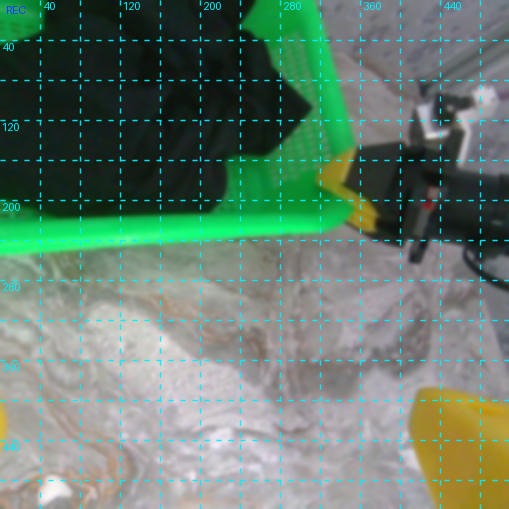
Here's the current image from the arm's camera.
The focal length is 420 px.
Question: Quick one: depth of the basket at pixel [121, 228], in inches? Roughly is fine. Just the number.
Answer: 10

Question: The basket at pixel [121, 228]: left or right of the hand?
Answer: left

